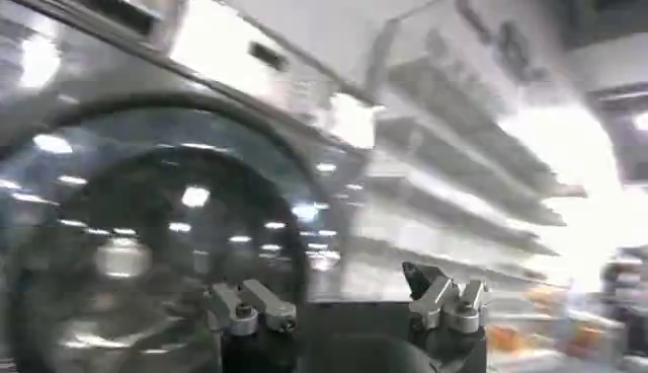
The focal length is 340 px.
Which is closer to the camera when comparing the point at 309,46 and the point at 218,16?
the point at 218,16

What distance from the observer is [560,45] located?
3.745 m

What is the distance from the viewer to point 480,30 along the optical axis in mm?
2614

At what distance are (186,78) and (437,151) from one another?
182.1cm

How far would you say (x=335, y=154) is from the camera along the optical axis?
656 millimetres

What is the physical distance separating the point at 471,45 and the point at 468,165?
3.289 ft

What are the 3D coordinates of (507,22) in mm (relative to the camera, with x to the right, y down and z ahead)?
(1576, -1489, 2909)

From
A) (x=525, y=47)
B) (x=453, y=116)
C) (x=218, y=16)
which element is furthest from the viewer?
(x=525, y=47)

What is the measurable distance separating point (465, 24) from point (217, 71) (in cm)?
255.0

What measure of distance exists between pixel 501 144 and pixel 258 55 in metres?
2.554

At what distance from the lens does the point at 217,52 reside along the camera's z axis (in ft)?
1.575

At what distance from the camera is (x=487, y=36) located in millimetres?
2694

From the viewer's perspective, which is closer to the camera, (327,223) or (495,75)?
(327,223)

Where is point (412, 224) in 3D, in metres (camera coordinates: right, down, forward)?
(0.528, 0.195, 2.096)

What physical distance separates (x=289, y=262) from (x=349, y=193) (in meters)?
0.189

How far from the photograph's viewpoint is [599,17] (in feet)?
12.715

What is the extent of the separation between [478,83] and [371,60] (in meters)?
1.204

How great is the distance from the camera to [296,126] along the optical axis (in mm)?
582

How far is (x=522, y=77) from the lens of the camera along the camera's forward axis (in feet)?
10.322

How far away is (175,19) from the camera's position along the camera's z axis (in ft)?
1.455

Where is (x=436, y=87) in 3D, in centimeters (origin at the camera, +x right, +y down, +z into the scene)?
(62.6, -60.5, 192.3)

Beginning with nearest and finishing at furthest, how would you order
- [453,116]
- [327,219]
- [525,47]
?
[327,219]
[453,116]
[525,47]

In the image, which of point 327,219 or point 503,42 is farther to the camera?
point 503,42
